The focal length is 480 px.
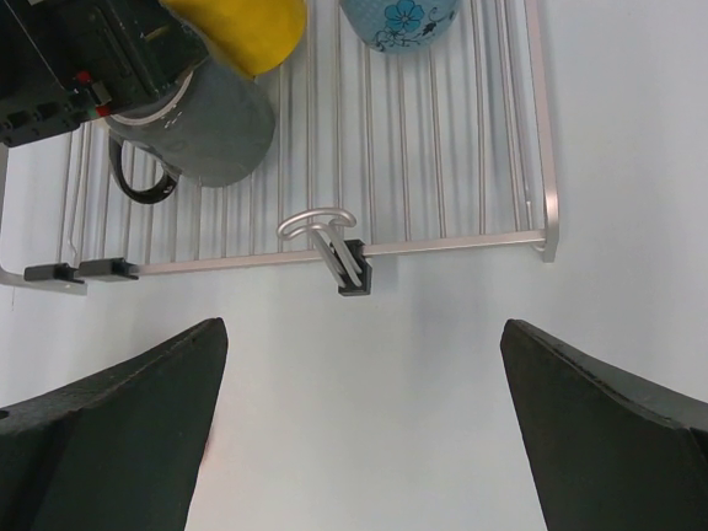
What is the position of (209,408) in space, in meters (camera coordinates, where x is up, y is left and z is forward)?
(-0.041, 0.041, 0.136)

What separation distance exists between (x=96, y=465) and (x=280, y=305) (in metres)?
0.306

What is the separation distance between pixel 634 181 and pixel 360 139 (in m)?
0.201

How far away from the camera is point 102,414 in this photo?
0.083m

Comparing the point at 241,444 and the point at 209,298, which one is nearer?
the point at 241,444

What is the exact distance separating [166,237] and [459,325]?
0.270 m

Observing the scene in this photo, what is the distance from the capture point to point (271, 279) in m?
0.394

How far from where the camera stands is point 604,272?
12.30 inches

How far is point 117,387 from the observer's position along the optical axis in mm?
92

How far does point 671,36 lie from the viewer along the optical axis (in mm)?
322

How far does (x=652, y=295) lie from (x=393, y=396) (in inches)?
7.27

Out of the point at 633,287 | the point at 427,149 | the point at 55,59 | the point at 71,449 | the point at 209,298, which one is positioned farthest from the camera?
the point at 209,298

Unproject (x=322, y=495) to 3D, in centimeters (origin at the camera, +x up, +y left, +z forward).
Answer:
(-17.0, 2.3, 35.0)

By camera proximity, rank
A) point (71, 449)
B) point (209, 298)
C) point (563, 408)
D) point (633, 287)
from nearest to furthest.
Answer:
point (71, 449)
point (563, 408)
point (633, 287)
point (209, 298)

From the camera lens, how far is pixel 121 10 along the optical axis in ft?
0.673

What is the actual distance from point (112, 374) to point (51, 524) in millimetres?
35

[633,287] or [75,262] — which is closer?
[633,287]

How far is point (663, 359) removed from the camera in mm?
293

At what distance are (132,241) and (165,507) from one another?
38.6 cm

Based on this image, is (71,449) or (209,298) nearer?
(71,449)

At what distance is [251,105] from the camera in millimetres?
346

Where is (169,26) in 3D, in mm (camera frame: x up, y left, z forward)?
(125, 97, 255)

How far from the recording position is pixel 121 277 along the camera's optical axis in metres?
0.353
